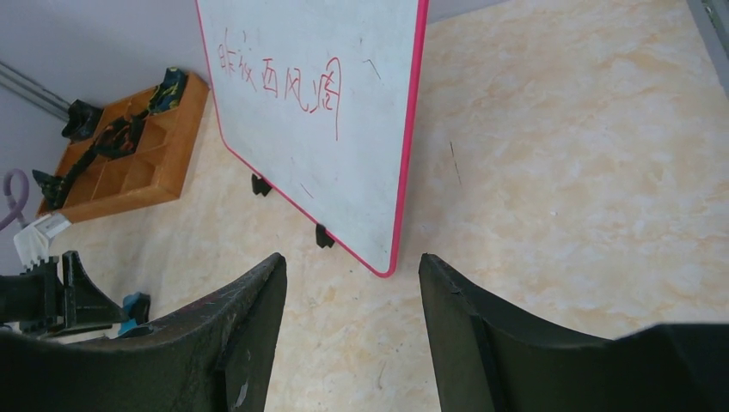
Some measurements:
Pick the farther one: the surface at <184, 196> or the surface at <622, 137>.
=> the surface at <184, 196>
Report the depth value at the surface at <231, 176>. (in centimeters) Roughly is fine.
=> roughly 62 centimeters
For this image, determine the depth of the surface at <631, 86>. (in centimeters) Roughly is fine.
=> roughly 41 centimeters
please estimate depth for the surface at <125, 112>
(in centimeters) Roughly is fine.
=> roughly 77 centimeters
